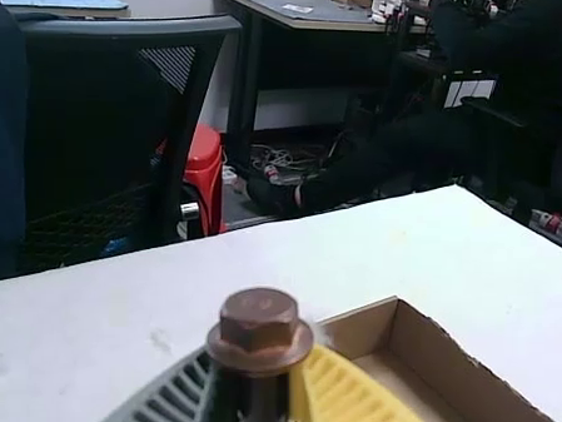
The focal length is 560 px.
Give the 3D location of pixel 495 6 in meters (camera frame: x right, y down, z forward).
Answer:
(0.602, -0.573, 1.605)

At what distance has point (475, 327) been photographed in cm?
50.5

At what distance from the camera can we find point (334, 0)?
214.4cm

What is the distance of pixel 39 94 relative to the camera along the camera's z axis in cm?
54.3

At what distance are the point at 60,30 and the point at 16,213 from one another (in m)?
0.166

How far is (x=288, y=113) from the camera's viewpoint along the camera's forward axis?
2.326 m

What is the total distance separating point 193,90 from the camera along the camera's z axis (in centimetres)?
69.3

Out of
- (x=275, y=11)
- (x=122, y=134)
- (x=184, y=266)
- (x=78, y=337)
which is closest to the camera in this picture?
(x=78, y=337)

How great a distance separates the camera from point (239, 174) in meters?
2.126

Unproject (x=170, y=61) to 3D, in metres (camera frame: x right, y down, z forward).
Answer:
(-0.123, -0.166, 0.641)

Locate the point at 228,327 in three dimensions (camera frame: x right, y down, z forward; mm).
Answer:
(-10, 22, 108)

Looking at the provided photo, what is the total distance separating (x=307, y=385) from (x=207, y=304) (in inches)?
15.35

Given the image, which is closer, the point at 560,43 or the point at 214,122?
the point at 560,43

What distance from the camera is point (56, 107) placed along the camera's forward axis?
57.0 centimetres

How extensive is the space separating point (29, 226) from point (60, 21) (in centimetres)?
27.1

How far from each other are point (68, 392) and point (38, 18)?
322 millimetres

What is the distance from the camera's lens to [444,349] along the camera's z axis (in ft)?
1.350

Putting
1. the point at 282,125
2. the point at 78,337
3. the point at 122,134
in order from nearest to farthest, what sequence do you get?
the point at 78,337 → the point at 122,134 → the point at 282,125

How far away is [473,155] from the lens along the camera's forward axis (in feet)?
5.441

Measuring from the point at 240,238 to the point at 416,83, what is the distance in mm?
1577

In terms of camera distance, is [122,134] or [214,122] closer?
[122,134]

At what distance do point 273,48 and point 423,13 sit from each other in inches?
20.93

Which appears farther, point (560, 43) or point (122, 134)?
point (560, 43)
